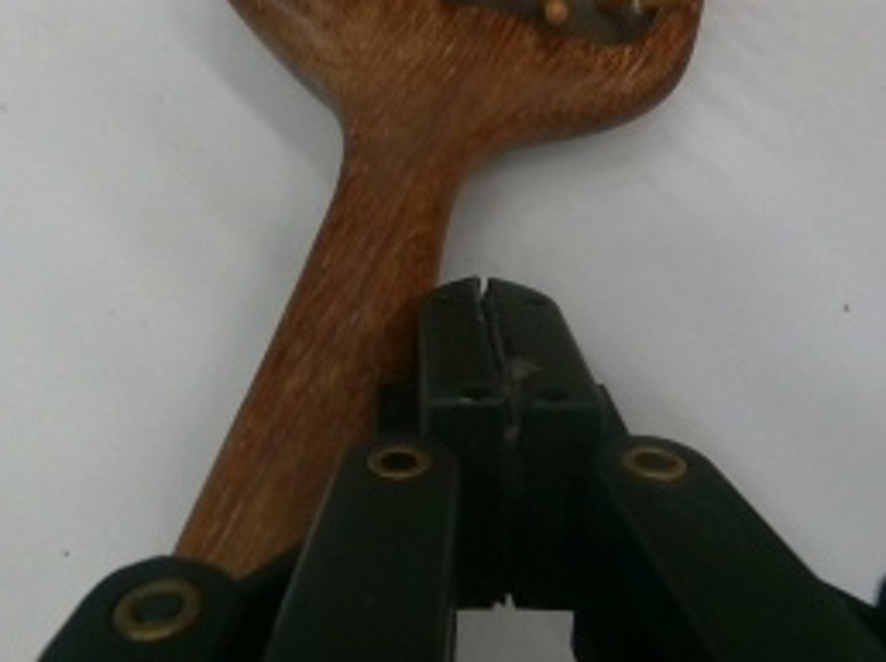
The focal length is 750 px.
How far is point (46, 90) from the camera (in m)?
0.12
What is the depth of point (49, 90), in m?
0.12
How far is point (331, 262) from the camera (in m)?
0.09
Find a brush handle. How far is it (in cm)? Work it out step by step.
Pixel: (341, 348)
Opposite edges: (277, 333), (388, 379)
Apparent span = √((388 - 277)² + (379 - 333)²) = 120 px
Physical span ≈ 1.4 cm
Distance = focal length × physical span / apparent span = 750 × 1.4 / 120 = 8.8 cm
